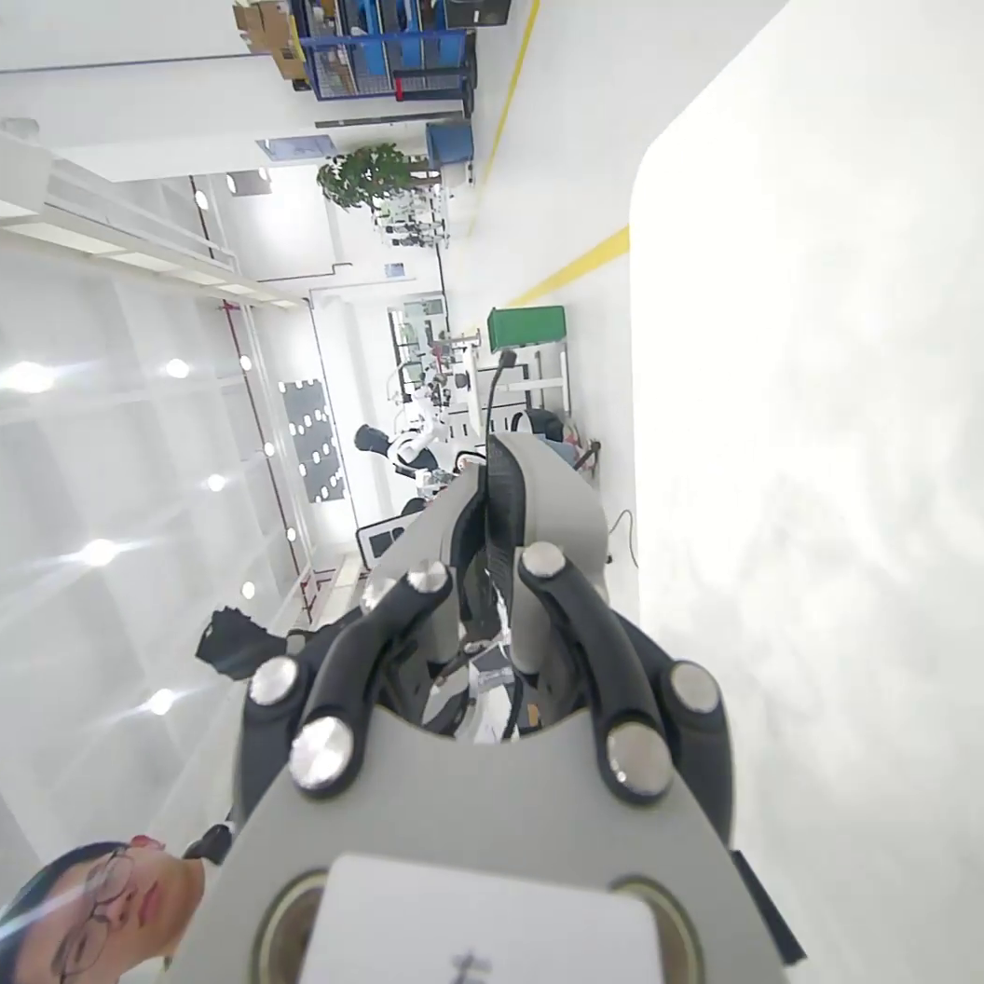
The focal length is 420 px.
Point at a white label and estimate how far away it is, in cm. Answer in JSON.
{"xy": [392, 921], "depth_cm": 4.4}
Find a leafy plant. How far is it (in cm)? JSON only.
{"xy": [362, 175], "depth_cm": 465.3}
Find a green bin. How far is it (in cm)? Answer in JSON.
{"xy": [512, 326], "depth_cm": 249.6}
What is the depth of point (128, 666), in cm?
414.8
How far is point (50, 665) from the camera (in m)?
3.539
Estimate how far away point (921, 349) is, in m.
0.173
